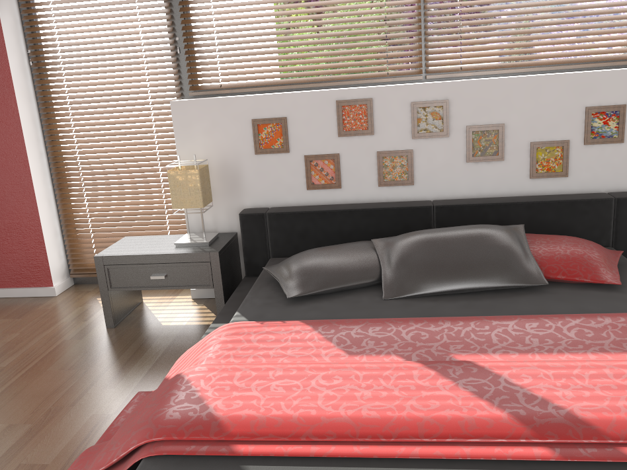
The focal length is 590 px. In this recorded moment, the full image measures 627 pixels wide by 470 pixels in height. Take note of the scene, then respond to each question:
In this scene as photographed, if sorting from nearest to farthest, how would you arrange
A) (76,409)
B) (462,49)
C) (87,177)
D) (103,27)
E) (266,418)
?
(266,418), (76,409), (462,49), (103,27), (87,177)

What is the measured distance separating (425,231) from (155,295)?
1.89 meters

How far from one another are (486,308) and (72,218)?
2.80 metres

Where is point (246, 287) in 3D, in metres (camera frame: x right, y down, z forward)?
(-0.37, 0.29, 3.21)

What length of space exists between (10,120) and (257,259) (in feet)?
5.82

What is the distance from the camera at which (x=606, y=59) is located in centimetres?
326

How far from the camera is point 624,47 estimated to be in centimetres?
330

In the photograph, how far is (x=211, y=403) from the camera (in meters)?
1.74

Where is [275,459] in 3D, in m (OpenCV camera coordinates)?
(-0.10, 0.59, 1.55)

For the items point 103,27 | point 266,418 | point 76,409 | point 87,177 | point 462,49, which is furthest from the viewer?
point 87,177

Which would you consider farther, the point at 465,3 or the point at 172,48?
the point at 172,48

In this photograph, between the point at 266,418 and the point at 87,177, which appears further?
the point at 87,177

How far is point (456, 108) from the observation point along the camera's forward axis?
10.4 feet

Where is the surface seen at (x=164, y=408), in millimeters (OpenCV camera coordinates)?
(-447, 519, 1759)

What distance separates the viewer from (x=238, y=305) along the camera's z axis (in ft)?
9.76

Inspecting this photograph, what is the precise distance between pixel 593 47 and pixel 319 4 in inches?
61.3

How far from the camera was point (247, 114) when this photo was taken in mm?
3319

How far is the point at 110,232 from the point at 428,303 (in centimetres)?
234

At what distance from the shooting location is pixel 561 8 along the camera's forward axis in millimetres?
3233

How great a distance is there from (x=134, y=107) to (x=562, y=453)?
3.18 meters

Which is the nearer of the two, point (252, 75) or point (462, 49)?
point (462, 49)

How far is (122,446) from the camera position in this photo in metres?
1.69

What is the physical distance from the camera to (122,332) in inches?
127
